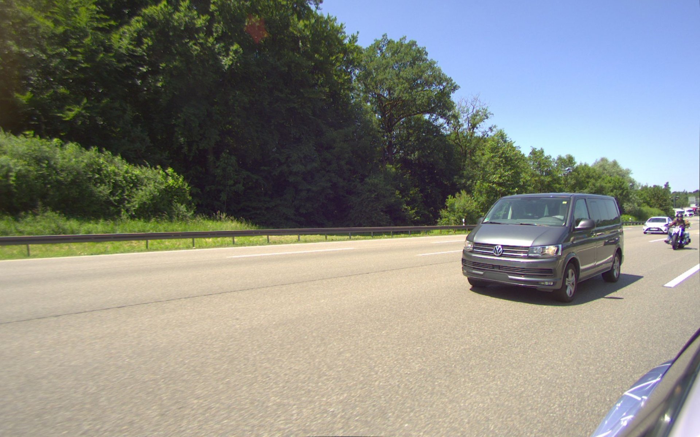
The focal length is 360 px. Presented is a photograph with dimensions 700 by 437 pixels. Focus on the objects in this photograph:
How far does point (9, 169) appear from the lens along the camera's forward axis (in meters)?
16.4

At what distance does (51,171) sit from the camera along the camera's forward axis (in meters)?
17.6

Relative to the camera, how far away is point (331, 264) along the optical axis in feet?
34.9

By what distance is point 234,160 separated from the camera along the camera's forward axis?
30.3m

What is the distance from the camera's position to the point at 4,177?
16344 mm

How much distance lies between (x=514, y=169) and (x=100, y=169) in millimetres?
44848

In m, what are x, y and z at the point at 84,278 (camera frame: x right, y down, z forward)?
(-6.05, 1.44, 8.39)

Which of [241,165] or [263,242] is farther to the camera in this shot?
[241,165]

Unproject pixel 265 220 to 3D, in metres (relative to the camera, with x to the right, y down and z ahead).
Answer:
(-7.38, 0.53, 33.41)

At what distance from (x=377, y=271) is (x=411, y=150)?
44.3m

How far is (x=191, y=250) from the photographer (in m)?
15.4

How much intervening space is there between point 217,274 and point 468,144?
58537 millimetres

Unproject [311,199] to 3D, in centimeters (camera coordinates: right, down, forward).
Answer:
(-323, -139, 3482)

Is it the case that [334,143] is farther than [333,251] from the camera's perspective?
Yes

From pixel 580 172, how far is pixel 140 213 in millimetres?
72932

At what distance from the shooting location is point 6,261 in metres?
11.8

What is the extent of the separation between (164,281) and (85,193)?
47.1 feet

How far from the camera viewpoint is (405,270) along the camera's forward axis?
9.51m

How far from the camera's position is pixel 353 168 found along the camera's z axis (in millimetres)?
40077

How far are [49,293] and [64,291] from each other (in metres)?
0.21

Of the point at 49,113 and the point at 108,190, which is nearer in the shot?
the point at 108,190

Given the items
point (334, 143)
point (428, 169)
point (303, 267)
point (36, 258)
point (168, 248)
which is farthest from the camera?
point (428, 169)

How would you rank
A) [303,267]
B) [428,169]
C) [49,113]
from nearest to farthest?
[303,267], [49,113], [428,169]
